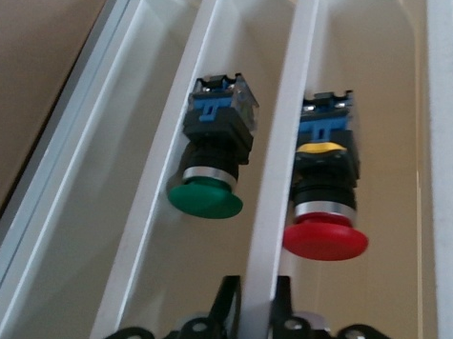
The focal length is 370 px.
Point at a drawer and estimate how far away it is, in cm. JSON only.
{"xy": [281, 135], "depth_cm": 16.9}
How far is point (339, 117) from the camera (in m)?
0.172
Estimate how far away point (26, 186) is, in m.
0.195
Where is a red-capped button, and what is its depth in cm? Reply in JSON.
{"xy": [325, 240], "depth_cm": 15.2}
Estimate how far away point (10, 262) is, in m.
0.180
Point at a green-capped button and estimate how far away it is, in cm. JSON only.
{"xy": [207, 197], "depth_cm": 17.8}
